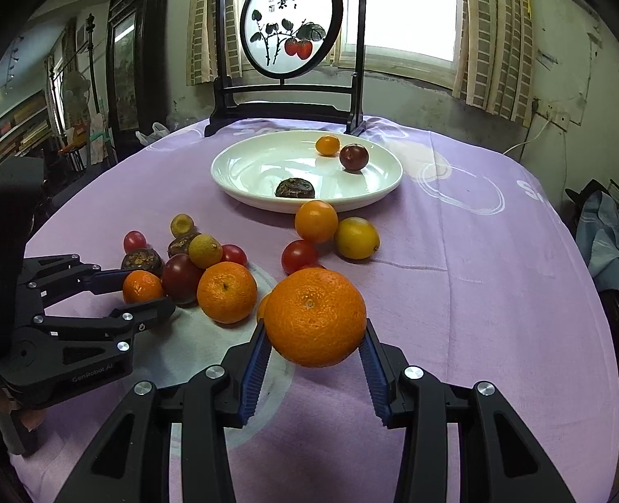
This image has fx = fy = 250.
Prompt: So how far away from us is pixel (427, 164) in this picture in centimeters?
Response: 37.3 cm

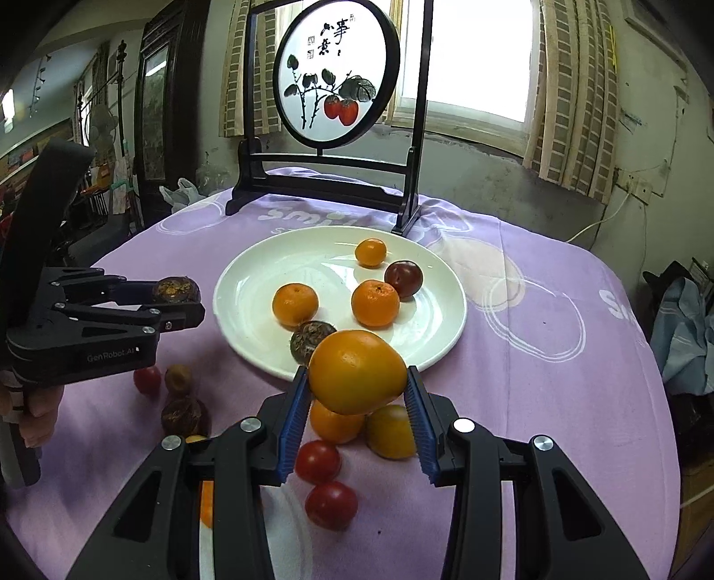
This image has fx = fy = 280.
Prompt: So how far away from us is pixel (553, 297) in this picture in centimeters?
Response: 30.6 cm

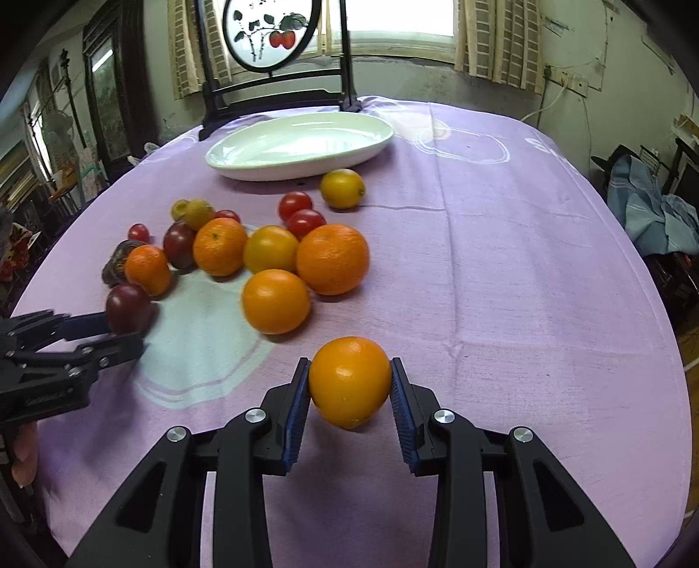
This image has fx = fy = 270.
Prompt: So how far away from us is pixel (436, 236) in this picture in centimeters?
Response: 20.5 cm

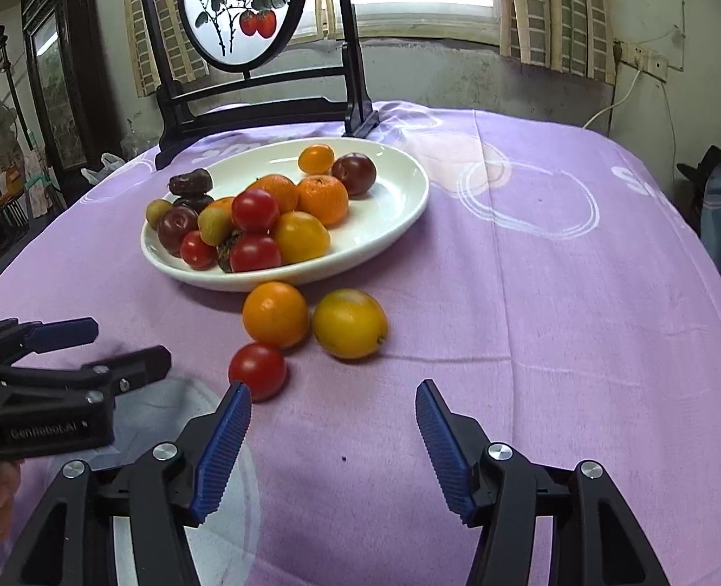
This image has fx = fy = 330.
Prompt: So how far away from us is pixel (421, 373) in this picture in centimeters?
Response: 17.3 cm

